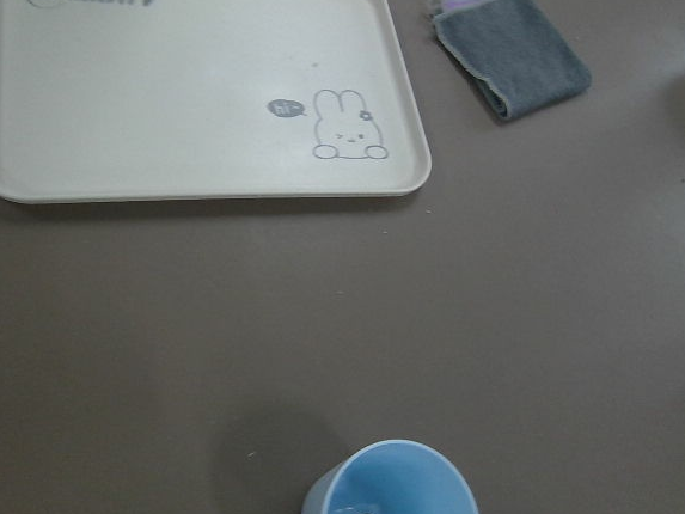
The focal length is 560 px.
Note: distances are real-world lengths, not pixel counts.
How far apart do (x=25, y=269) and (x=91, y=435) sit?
10.3 cm

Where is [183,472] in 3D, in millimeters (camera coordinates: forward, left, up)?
(305, 87, -118)

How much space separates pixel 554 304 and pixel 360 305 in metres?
0.156

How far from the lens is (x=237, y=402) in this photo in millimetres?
327

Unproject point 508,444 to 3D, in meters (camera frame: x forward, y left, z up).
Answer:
(0.368, -0.110, -0.123)

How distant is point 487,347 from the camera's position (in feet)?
1.284

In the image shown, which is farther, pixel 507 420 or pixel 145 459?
pixel 507 420

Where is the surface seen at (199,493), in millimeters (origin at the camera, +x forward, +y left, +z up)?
(303, 78, -129)

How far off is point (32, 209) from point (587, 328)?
15.45 inches

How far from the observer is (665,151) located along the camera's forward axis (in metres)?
0.531

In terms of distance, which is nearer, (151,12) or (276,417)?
(276,417)

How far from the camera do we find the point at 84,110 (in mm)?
368

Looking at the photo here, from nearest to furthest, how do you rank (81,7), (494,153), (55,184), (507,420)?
1. (55,184)
2. (507,420)
3. (81,7)
4. (494,153)

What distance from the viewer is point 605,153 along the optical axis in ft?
1.656

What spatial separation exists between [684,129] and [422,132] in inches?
11.92

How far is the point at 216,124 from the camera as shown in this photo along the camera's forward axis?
1.293 feet

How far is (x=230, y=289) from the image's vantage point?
0.352 m

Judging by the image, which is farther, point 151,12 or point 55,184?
point 151,12

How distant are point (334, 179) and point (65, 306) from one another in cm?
19.5

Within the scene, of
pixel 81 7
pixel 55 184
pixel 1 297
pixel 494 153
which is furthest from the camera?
pixel 494 153

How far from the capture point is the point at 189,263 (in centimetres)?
35.1

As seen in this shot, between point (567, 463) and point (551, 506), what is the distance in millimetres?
31

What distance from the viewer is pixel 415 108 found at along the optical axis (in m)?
0.443
